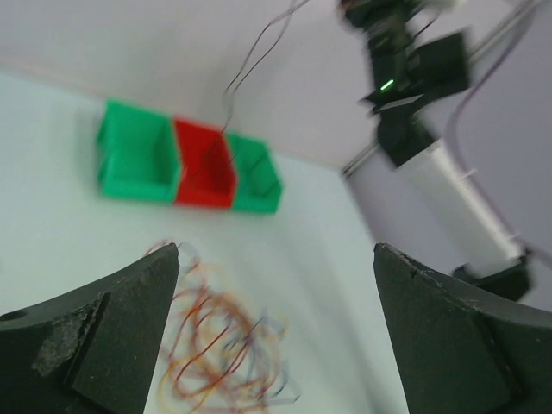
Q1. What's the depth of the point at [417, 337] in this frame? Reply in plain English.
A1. The camera is separated from the point at [417, 337] by 10.4 centimeters.

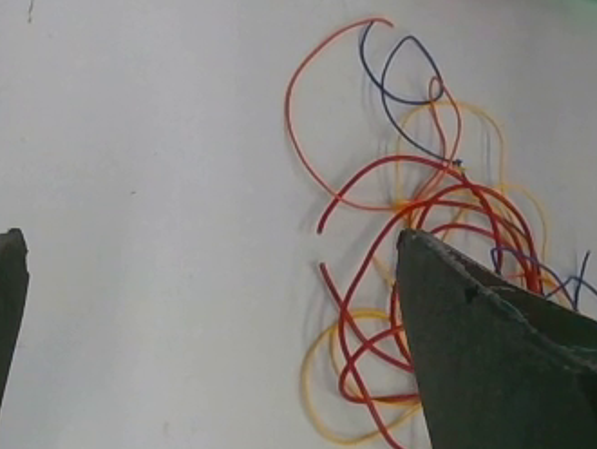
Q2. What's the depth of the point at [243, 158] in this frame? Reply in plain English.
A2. The camera is separated from the point at [243, 158] by 42.1 centimeters.

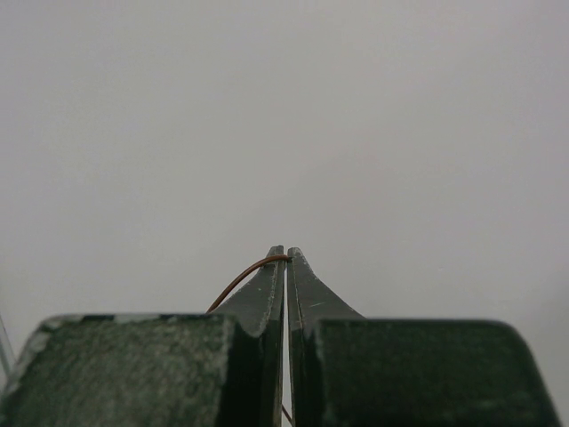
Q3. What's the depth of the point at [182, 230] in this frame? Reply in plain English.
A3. The camera is separated from the point at [182, 230] by 40.6 centimeters.

